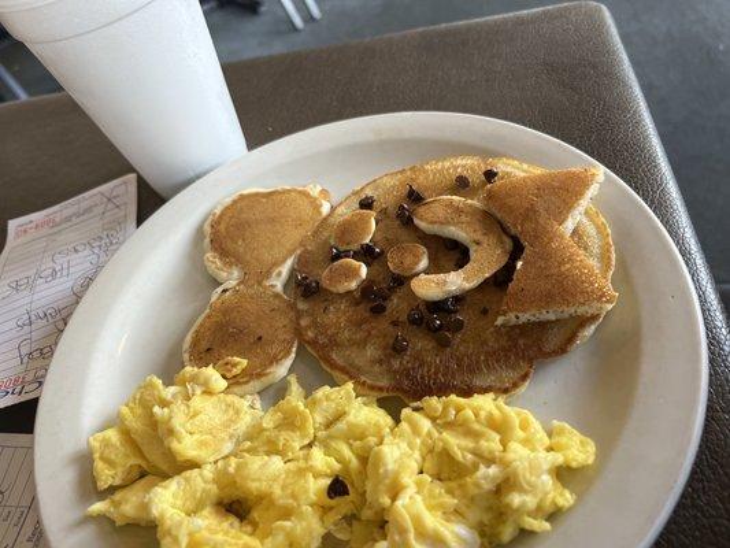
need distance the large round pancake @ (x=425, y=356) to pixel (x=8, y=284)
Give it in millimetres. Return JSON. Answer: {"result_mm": 252}
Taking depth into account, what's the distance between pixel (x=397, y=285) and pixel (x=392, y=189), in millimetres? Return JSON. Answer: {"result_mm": 64}
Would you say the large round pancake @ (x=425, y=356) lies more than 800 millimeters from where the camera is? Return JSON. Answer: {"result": false}
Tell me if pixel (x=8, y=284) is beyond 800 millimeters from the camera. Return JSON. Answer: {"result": false}
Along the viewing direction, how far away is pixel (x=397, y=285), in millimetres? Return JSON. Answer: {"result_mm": 430}
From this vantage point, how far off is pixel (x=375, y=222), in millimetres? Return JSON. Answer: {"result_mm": 459}
